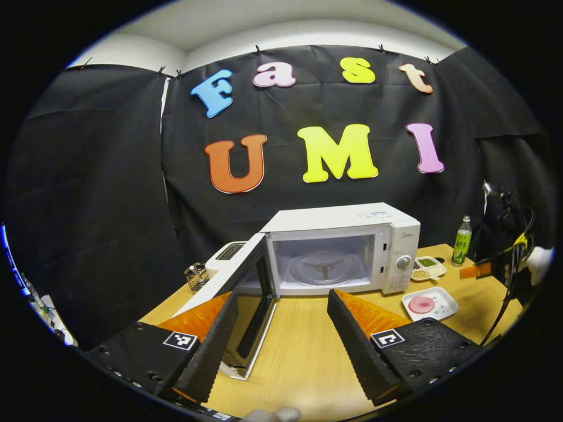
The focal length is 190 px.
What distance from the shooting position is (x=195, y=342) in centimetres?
6.3

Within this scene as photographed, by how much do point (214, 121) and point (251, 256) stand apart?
2.584ft

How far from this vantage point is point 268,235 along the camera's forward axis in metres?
0.429

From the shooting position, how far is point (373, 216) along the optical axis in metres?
0.450

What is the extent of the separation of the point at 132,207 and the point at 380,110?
1278mm

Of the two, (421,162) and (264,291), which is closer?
(264,291)

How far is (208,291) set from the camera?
20.4 cm

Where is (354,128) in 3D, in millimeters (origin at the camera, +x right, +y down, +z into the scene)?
(334, -437, 740)

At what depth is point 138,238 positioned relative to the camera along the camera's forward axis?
2.206 ft

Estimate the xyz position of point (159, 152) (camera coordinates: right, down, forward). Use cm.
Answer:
(-62.1, -33.8, 76.5)

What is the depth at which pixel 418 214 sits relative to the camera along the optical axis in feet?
2.329

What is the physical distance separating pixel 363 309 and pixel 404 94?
107.5cm

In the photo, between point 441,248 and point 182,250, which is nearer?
point 441,248

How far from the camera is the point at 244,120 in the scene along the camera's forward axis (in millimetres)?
775

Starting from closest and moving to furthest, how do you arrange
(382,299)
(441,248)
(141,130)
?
(382,299) → (441,248) → (141,130)

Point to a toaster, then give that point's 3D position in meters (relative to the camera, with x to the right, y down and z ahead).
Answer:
[227, 253], at (-0.158, 0.139, 0.514)

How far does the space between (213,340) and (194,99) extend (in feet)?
3.630

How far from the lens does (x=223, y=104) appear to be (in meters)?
0.761
